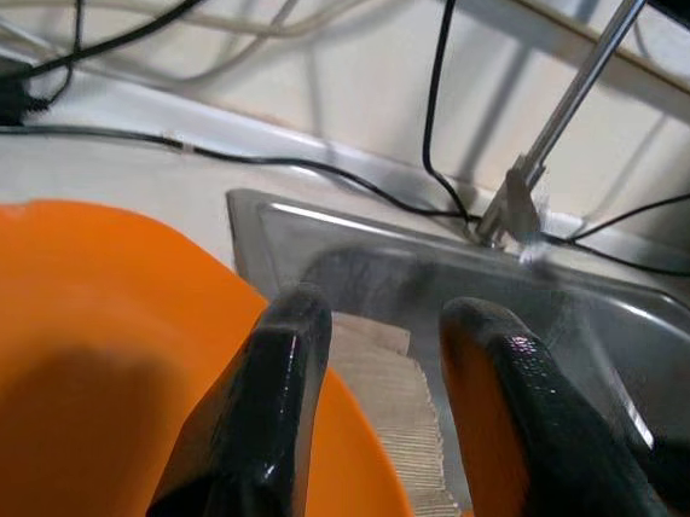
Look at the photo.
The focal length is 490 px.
Q: Which is farther from the spot the photo was taken from, the point at (96, 81) or the point at (653, 112)?
A: The point at (653, 112)
Q: Which is farther from the spot the photo was taken from, the point at (421, 480) or the point at (322, 22)?
A: The point at (322, 22)
Q: Which is farther from the spot the photo was taken from, the point at (179, 238) or the point at (134, 361)?
A: The point at (179, 238)
